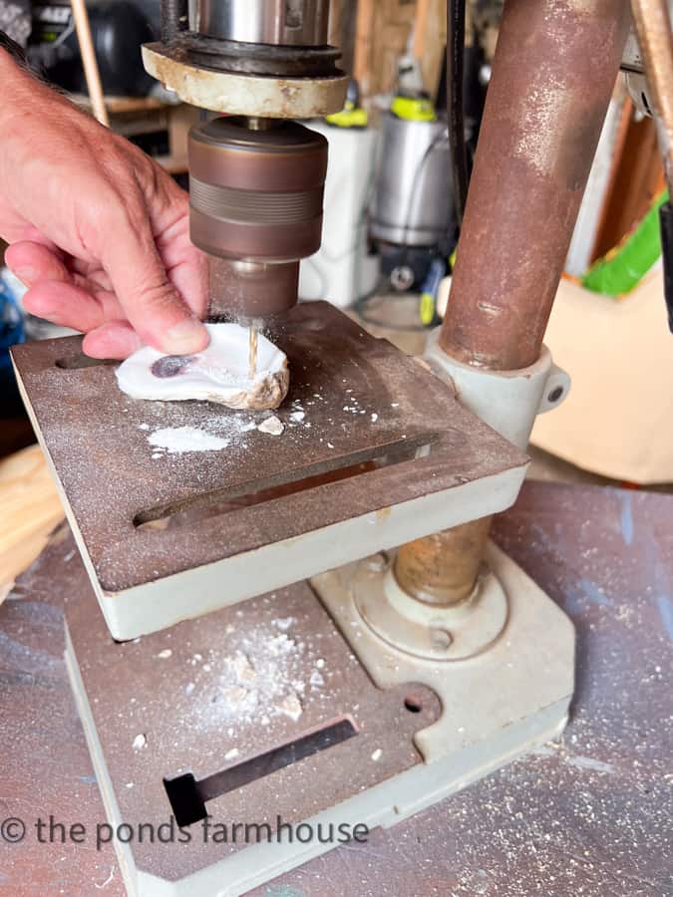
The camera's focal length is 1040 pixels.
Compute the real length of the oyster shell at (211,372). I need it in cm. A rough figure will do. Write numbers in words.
Seven centimetres.

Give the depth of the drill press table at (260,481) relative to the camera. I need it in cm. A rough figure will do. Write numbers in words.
Forty centimetres.

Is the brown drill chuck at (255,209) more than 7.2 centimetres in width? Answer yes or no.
No.

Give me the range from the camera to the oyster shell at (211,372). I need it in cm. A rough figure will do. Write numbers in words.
Forty-five centimetres.

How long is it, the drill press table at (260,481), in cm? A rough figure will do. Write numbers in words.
Eighteen centimetres.

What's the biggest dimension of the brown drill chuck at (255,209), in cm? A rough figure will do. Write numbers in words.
Seven centimetres.

